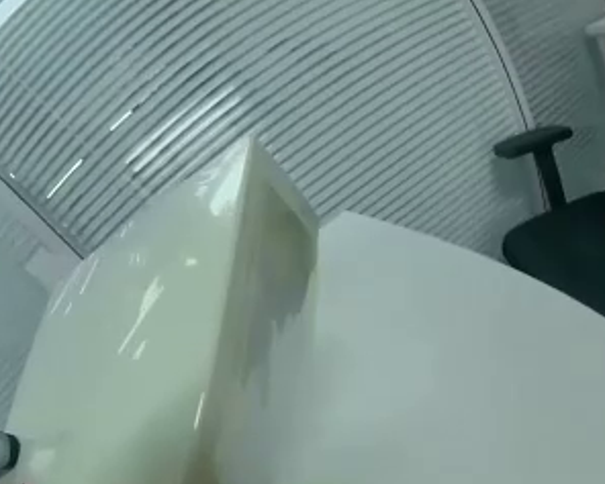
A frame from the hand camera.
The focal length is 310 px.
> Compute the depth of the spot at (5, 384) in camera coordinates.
45.8 cm
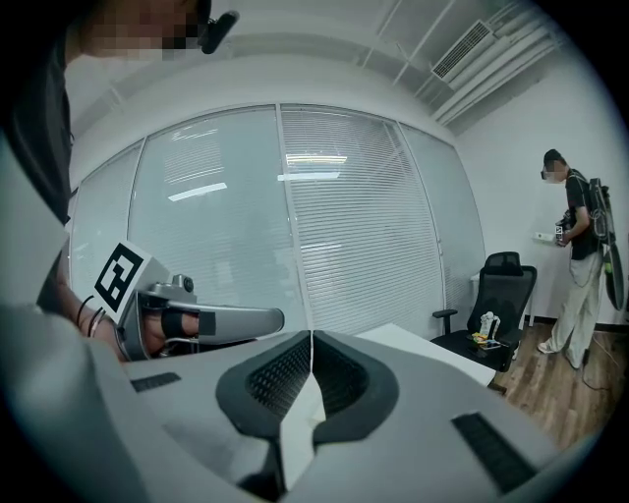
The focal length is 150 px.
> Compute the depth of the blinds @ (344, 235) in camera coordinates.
84.6 cm
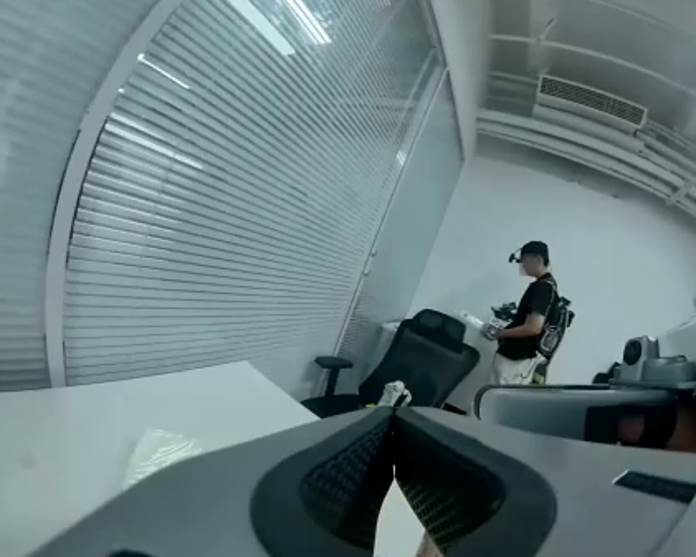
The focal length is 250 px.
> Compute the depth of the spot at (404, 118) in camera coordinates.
103.5 cm
